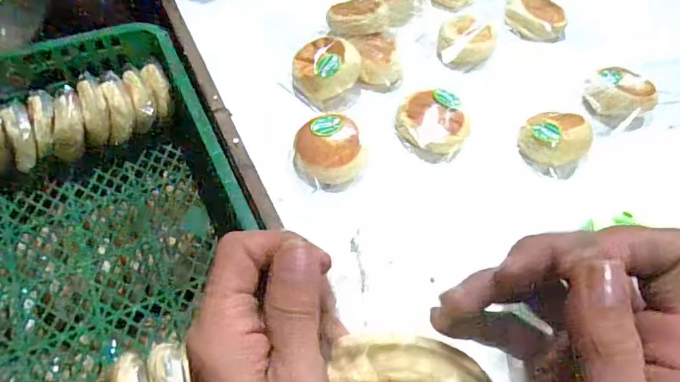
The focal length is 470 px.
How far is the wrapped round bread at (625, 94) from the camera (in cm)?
66.1
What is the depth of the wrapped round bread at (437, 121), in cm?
60.9
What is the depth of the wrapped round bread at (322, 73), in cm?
64.6
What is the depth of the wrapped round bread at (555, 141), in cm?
60.5
